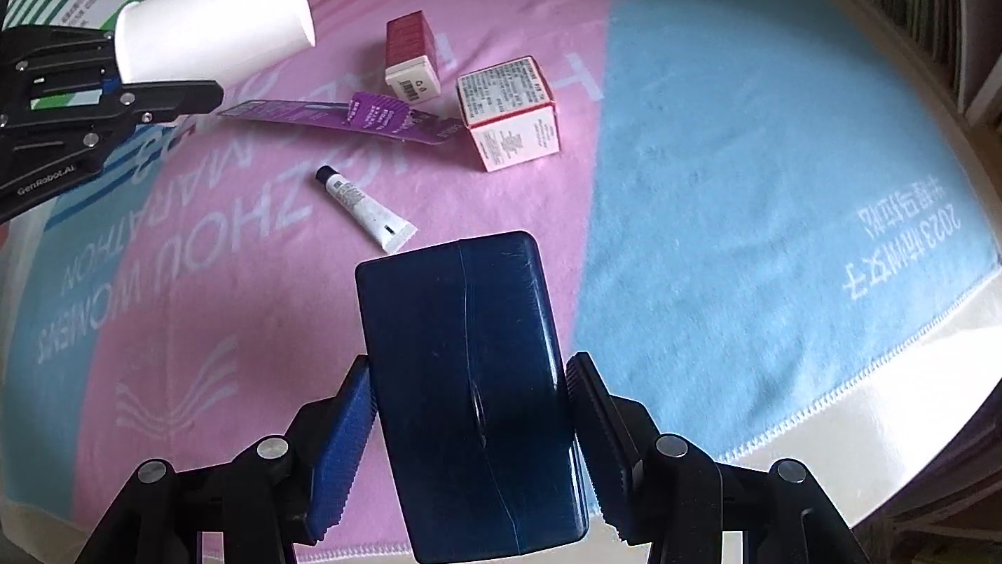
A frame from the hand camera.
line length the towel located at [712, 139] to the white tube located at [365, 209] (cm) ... 19.7
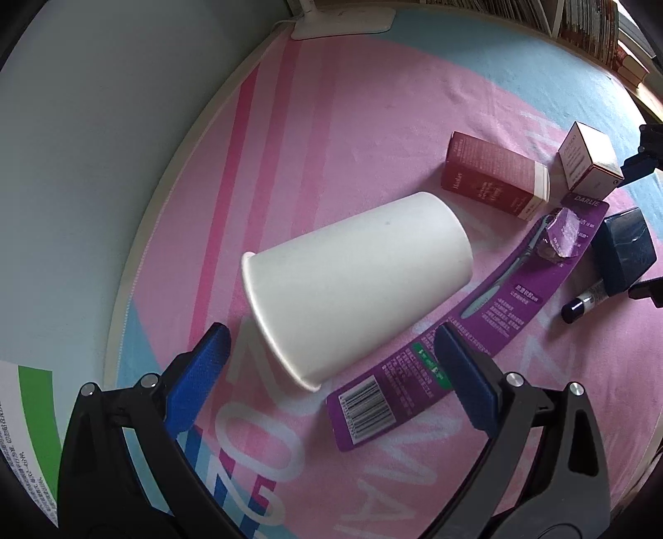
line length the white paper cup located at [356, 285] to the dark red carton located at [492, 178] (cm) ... 10.4
